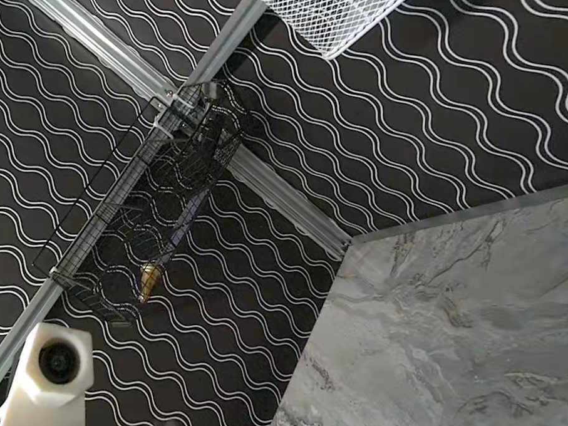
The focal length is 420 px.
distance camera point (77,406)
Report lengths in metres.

0.185 m.

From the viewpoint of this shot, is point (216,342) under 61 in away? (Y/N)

Y.

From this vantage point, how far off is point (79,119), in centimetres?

65.0 cm.

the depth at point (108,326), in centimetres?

61.3 cm.

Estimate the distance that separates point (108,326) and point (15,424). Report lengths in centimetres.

48.2 cm.

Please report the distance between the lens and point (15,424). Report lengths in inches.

6.4 in.

